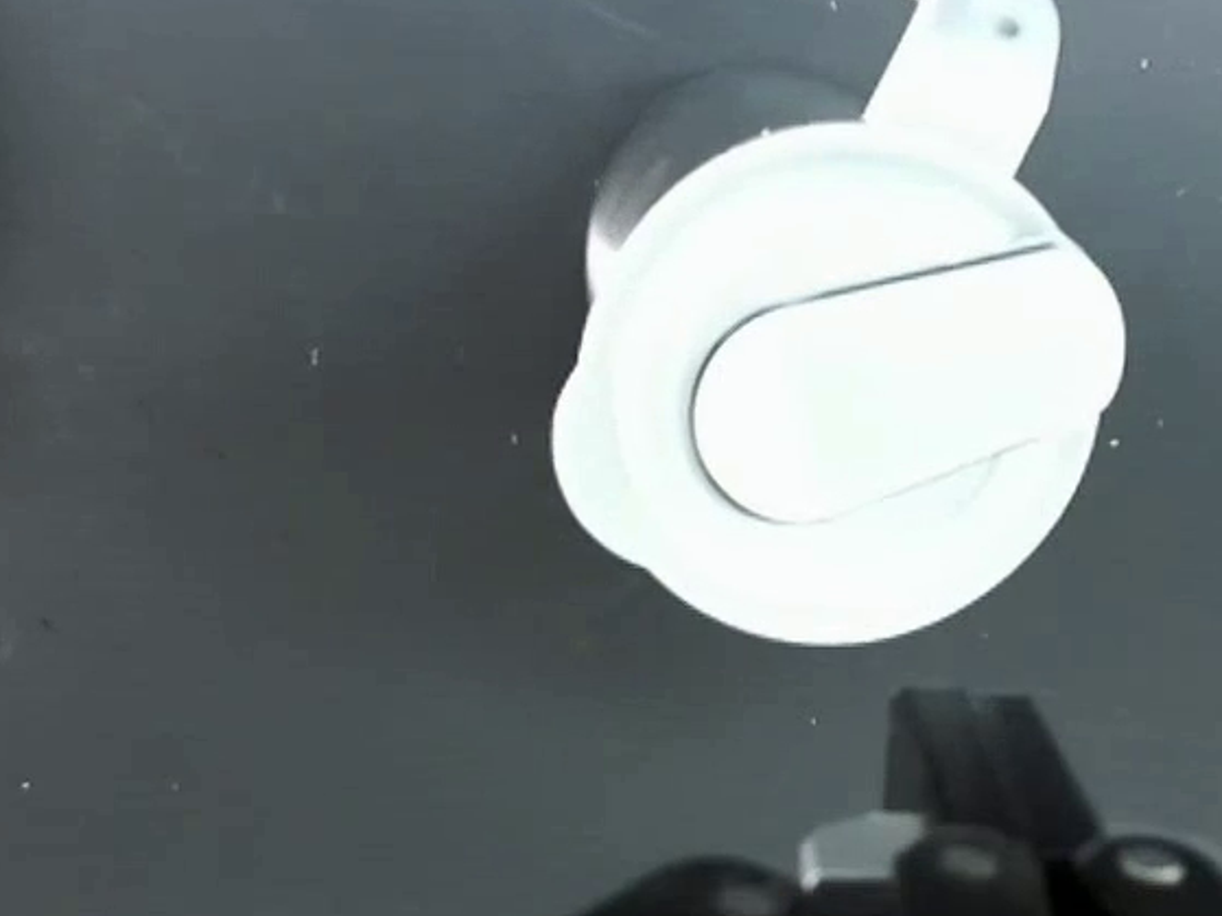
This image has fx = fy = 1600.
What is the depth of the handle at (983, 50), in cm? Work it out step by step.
Actual span ≈ 2.6 cm
Endpoints: (903, 37), (1056, 62)
Span in pixels = √((1056 − 903)² + (62 − 37)²) = 155 px
Depth = focal length × actual span / span in pixels = 1600 × 2.6 / 155 = 26.8 cm
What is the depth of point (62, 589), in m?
0.530
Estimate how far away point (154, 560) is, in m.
0.528
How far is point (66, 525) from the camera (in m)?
0.523
